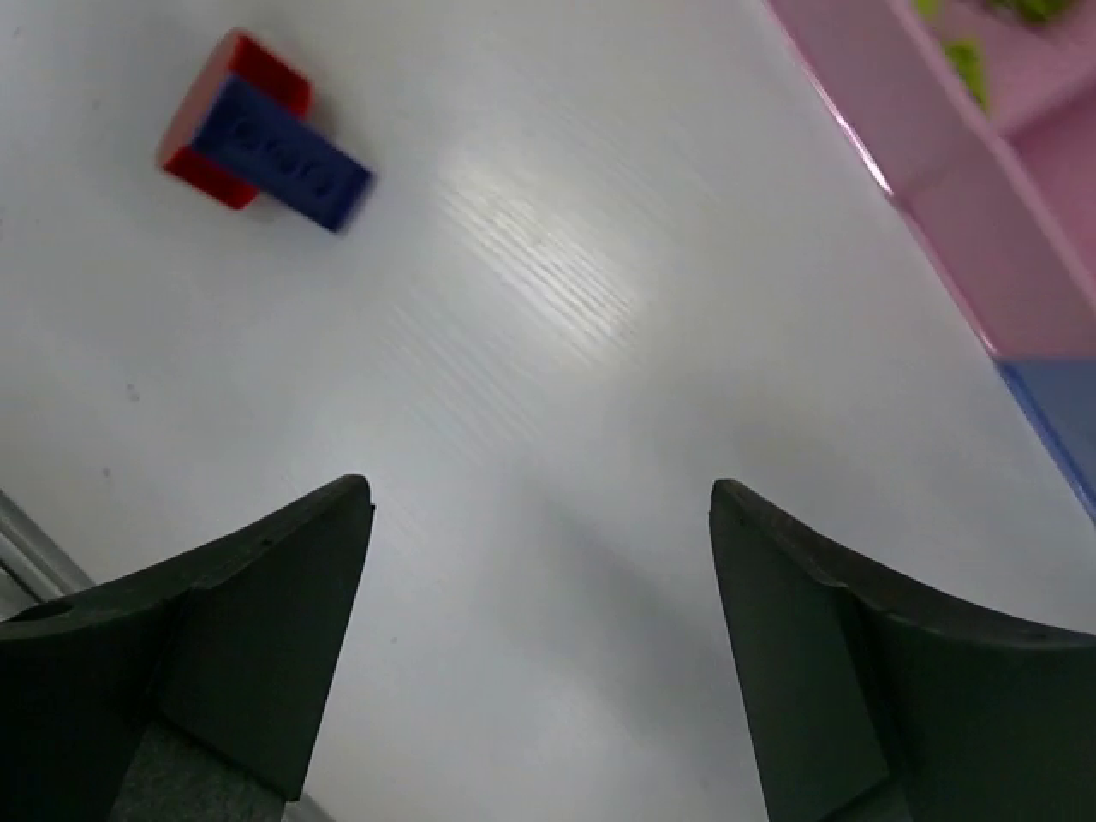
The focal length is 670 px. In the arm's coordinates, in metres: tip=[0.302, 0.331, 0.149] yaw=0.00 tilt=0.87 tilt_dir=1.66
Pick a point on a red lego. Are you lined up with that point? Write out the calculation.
Red lego: pixel (237, 55)
Going straight down, the gripper lands at: (586, 449)
Offset right in the picture ≈ -0.126 m
Offset up in the picture ≈ 0.148 m
Picture right, in the arm's axes = (cos(yaw), sin(yaw)) = (cos(0.00), sin(0.00)) = (1.000, 0.000)
Picture up, in the arm's axes = (-sin(yaw), cos(yaw)) = (0.000, 1.000)
Move = offset right · picture right + offset up · picture up = -0.126 · (1.000, 0.000) + 0.148 · (0.000, 1.000) = (-0.126, 0.148) m
Target = tip + move = (0.302, 0.331) + (-0.126, 0.148) = (0.176, 0.479) m
Distance to move = √((-0.126)² + 0.148²) = 0.194 m
Lined up (within 0.02 m)? 0.194 ≥ 0.02, so no
